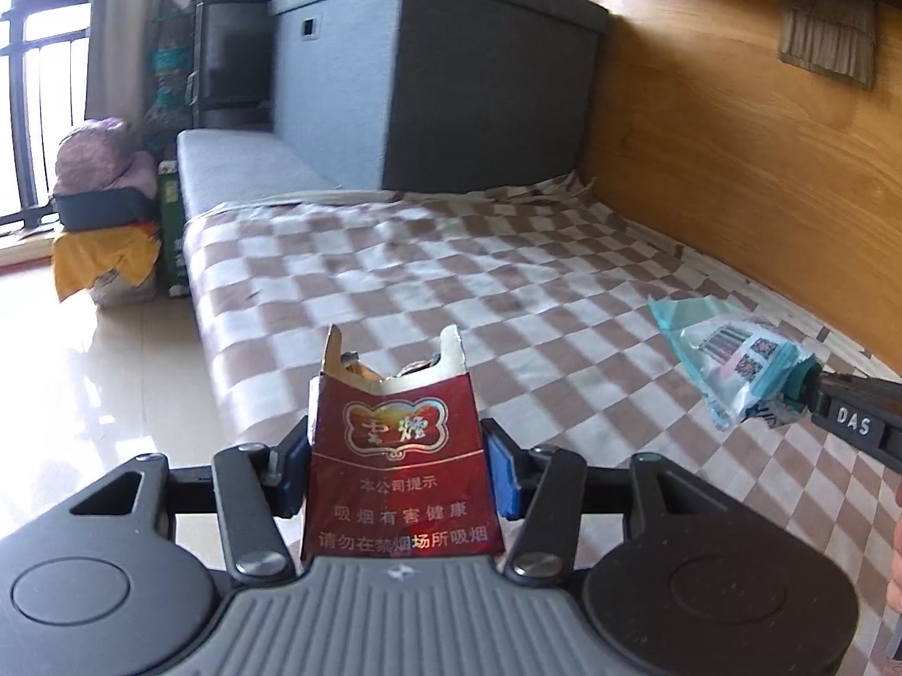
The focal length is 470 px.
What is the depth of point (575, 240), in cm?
58.6
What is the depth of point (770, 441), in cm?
27.5
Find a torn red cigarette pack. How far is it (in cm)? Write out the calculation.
Location: (397, 463)
Edge pixels: (311, 444), (481, 439)
Apparent span = sqrt((481 - 311)**2 + (444 - 439)**2) = 170 px
Physical span ~ 4.7 cm
Distance from the camera = focal length * physical span / apparent span = 470 * 4.7 / 170 = 13.0 cm
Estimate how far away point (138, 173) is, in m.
1.215
